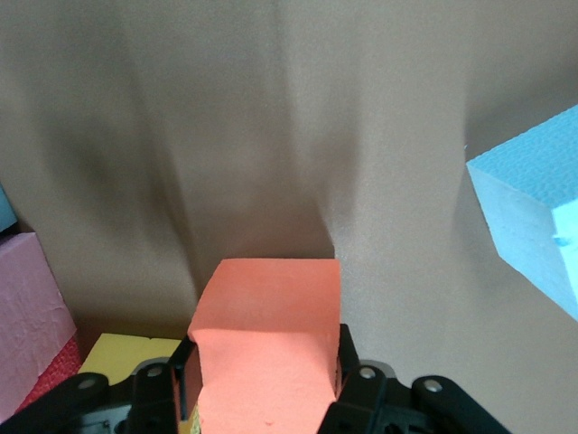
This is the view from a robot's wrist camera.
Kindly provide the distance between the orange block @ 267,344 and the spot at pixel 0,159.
~15 centimeters

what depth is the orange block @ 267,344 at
~13 centimeters

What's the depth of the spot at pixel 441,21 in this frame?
~14 centimeters

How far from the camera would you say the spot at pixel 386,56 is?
~15 centimeters

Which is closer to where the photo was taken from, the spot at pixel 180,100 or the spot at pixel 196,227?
the spot at pixel 180,100

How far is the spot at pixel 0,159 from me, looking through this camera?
~16 centimeters

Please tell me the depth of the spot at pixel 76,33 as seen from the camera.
~14 centimeters

